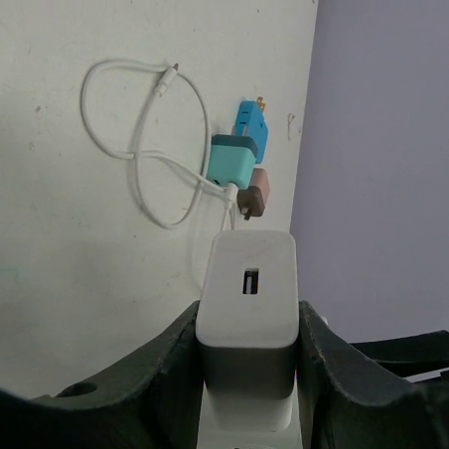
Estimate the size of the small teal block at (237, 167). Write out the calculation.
True size ≈ 4.0 cm
Endpoints: (209, 162), (253, 170)
Size in the image = √((253 - 209)² + (170 - 162)²) = 45 px
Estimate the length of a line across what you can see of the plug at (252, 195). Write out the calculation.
True size ≈ 6.2 cm
Endpoints: (246, 220), (260, 169)
Size in the image = √((260 - 246)² + (220 - 169)²) = 53 px
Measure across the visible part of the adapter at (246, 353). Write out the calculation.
True size ≈ 7.6 cm
Endpoints: (243, 429), (251, 230)
Size in the image = √((251 - 243)² + (429 - 230)²) = 199 px
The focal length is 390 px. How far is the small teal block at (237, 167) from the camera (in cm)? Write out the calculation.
Depth = focal length · true size / size in the image = 390 · 4.0 / 45 = 34.7 cm
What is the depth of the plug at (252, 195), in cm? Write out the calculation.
Depth = focal length · true size / size in the image = 390 · 6.2 / 53 = 45.6 cm
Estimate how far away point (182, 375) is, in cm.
9.9
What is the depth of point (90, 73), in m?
0.215
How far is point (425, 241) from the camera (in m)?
0.720
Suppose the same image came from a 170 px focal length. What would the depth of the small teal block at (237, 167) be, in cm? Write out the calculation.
Depth = focal length · true size / size in the image = 170 · 4.0 / 45 = 15.1 cm
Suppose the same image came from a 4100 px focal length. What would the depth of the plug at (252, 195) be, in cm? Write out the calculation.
Depth = focal length · true size / size in the image = 4100 · 6.2 / 53 = 479.6 cm
